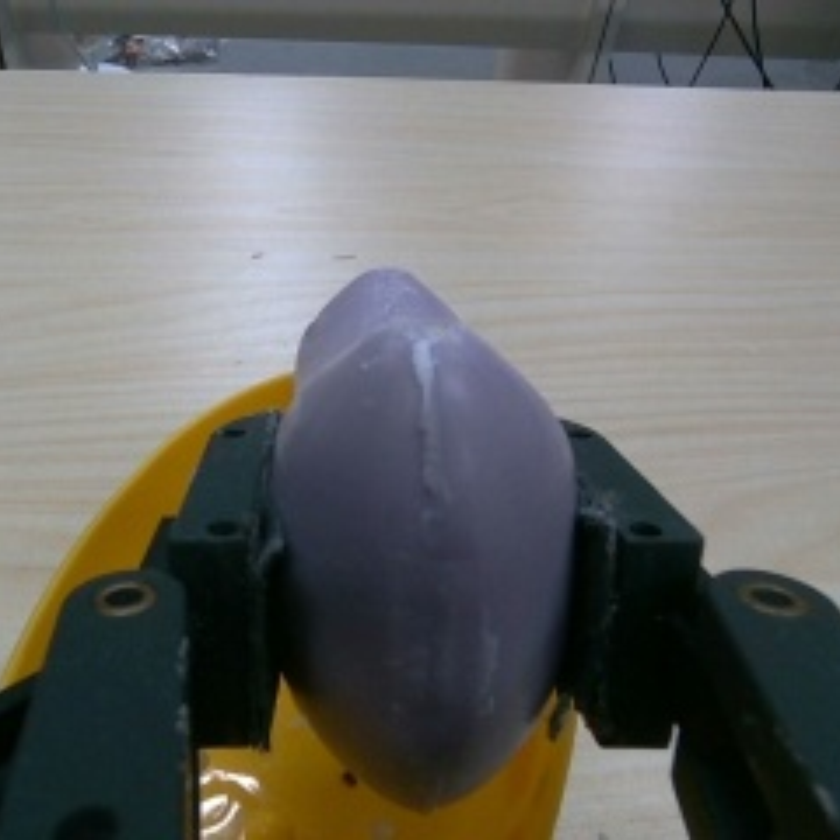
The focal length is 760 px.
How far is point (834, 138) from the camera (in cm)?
43.7
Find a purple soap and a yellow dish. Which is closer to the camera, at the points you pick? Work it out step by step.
Purple soap: at (425, 481), depth ≈ 7.1 cm
Yellow dish: at (281, 796), depth ≈ 14.0 cm
Depths: 7.1 < 14.0
Closer to the camera: purple soap
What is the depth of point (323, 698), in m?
0.080
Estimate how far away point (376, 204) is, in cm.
33.0
